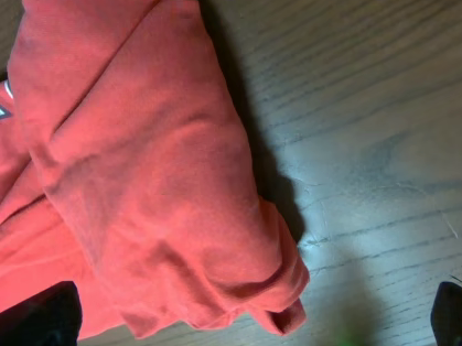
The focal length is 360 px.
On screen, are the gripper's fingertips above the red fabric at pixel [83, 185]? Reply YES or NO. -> NO
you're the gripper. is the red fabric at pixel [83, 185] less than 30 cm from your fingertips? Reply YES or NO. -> YES
